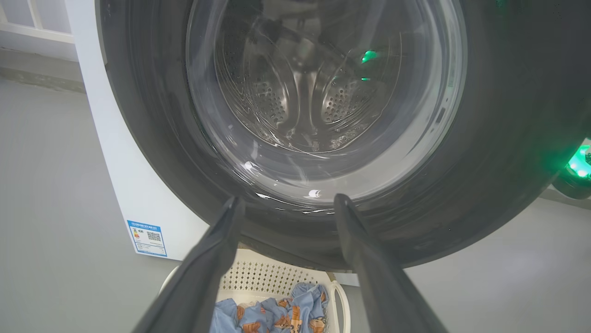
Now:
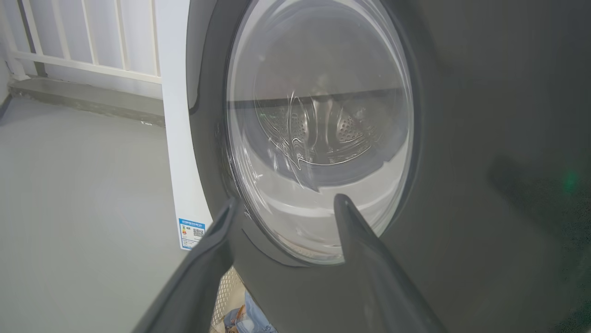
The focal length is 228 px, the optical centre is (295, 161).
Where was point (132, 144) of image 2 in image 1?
[84, 123]
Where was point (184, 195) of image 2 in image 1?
[129, 194]
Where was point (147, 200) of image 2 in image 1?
[99, 191]
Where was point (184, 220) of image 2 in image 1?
[134, 223]
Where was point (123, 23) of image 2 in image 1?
out of view
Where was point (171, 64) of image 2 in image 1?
[84, 14]
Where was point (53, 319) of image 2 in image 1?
out of view
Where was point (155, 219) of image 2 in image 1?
[108, 216]
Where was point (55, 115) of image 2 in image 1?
out of view
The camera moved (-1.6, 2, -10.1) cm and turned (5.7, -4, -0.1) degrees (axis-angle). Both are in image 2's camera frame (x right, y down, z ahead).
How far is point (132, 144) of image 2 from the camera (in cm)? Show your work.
In image 1: (84, 123)
Lens distortion: too large to triangulate
Estimated depth ≈ 103.4 cm
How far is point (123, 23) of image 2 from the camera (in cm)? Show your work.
In image 1: out of view, so can't triangulate
Estimated depth ≈ 106.8 cm
